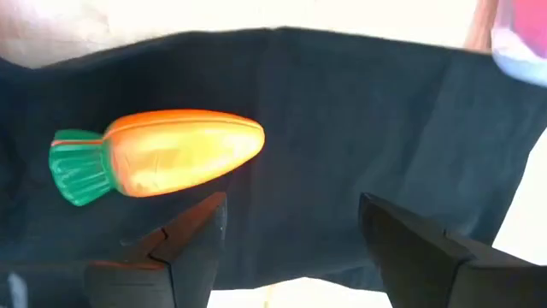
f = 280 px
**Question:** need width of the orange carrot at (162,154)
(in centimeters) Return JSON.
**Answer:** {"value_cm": 3.7}

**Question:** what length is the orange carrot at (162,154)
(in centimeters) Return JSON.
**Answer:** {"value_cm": 9.1}

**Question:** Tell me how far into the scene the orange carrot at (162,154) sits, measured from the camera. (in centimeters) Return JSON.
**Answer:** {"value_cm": 11.7}

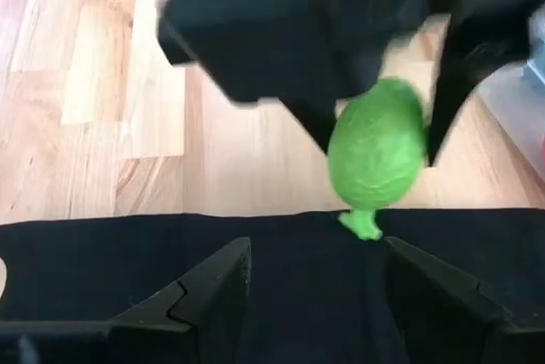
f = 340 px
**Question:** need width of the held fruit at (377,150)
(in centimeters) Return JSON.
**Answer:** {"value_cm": 4.7}

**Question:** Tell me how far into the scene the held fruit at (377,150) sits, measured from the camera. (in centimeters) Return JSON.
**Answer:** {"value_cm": 15.8}

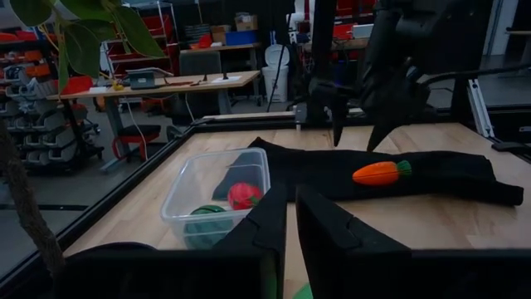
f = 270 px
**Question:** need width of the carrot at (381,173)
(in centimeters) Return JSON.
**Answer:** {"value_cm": 3.9}

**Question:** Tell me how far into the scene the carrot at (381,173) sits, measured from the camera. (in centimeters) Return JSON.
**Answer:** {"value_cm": 44.1}

